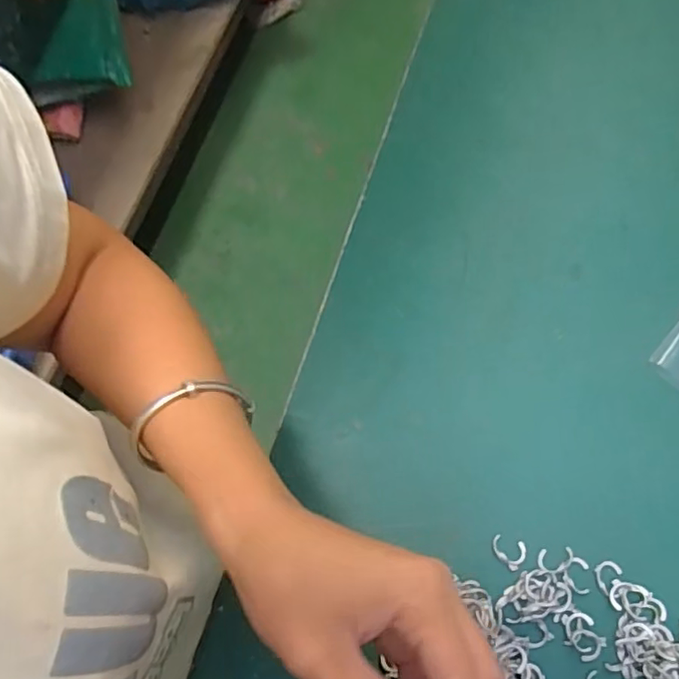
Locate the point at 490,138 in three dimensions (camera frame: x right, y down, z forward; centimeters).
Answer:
(11.2, -13.9, 43.5)

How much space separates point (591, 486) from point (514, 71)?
0.997ft

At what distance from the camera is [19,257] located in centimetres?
27.0

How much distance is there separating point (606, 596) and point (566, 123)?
32.5 centimetres

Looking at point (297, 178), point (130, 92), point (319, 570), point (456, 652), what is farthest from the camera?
point (297, 178)

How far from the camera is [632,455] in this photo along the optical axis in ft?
1.08

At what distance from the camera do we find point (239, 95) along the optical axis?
56.70 inches

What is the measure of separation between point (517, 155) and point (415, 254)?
0.10 m

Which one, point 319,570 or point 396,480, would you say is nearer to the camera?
point 319,570

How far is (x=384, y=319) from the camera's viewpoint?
39.9cm

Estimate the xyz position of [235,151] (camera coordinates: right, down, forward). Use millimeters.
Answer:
(-195, -368, 1355)

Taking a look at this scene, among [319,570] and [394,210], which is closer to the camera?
[319,570]

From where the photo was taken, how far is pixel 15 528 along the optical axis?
18.7cm

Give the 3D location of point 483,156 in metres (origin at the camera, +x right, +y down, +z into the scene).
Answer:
(0.106, -0.125, 0.432)

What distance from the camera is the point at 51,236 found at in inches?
11.43

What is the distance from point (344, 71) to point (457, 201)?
1111 mm

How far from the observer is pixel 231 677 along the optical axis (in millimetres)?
314

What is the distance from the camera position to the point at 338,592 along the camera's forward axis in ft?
0.64

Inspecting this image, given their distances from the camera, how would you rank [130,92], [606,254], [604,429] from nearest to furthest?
[604,429]
[606,254]
[130,92]

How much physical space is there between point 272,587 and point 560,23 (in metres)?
0.44

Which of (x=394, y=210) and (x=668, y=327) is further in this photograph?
(x=394, y=210)

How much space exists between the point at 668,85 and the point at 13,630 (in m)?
0.50

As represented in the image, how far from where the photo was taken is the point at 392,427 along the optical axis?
0.36 meters
